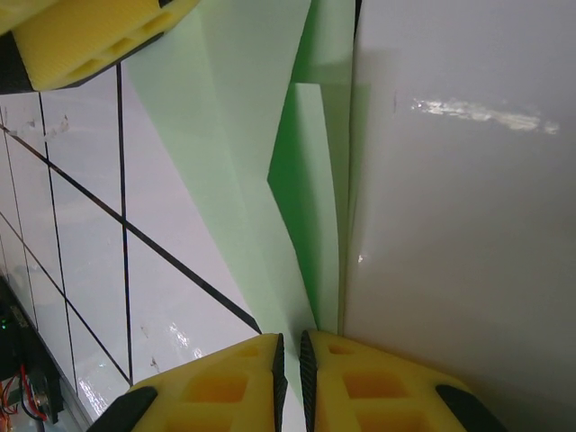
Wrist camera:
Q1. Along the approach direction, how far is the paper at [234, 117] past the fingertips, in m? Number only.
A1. 0.029

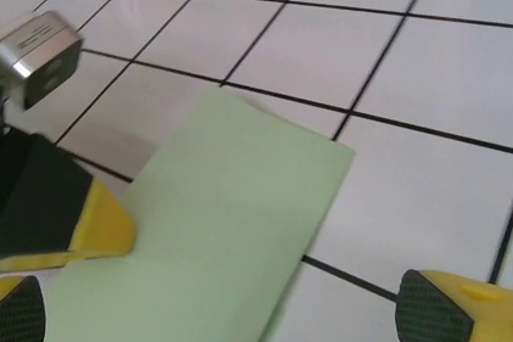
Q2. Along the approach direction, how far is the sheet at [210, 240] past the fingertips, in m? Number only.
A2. 0.135

